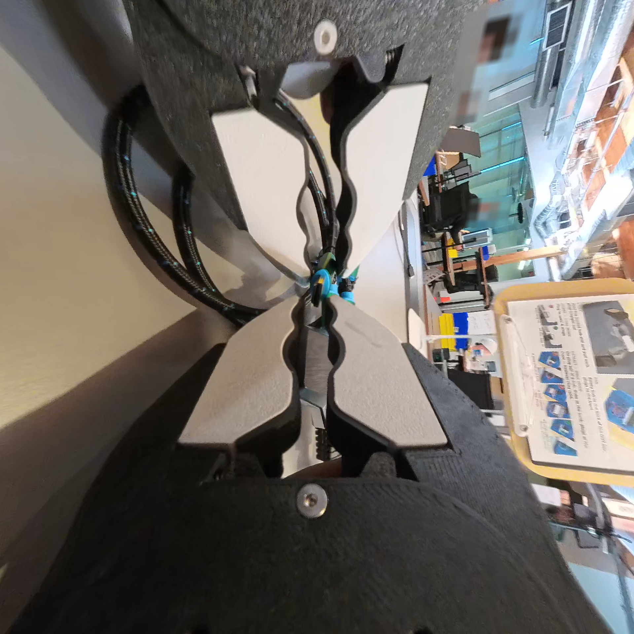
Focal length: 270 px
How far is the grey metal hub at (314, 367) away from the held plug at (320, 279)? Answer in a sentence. The distance separating the grey metal hub at (314, 367) and the held plug at (320, 279) is roughly 5.0 centimeters.
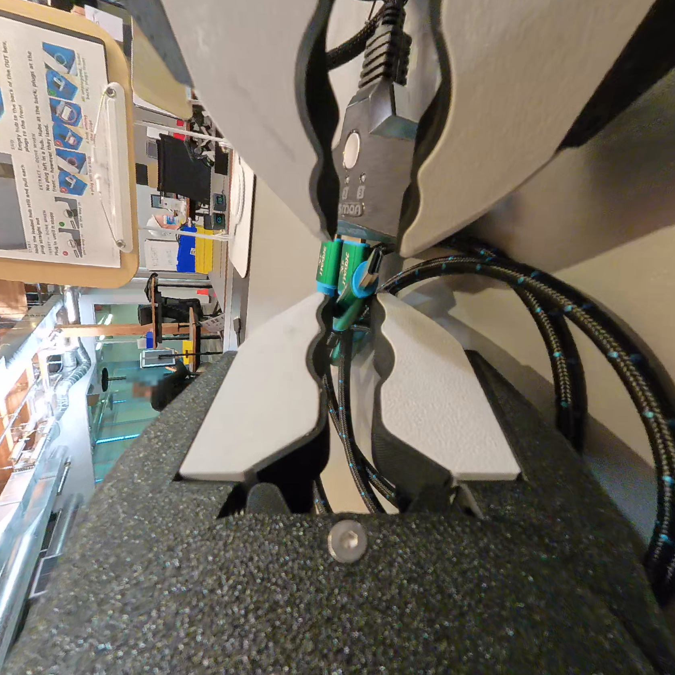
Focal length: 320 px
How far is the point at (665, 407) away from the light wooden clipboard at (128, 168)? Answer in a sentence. The distance separating the point at (665, 407) and the light wooden clipboard at (128, 168) is roughly 59.1 centimeters.
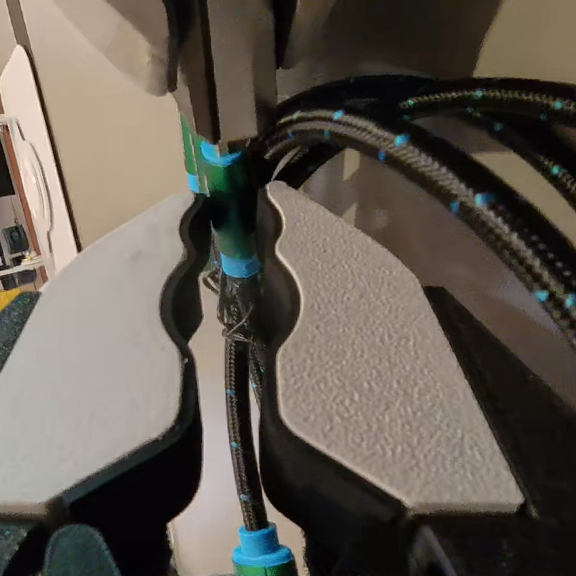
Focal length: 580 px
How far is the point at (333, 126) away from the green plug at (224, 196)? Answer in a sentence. The distance separating the point at (333, 126) and the green plug at (224, 196) is roughly 3.4 centimeters.
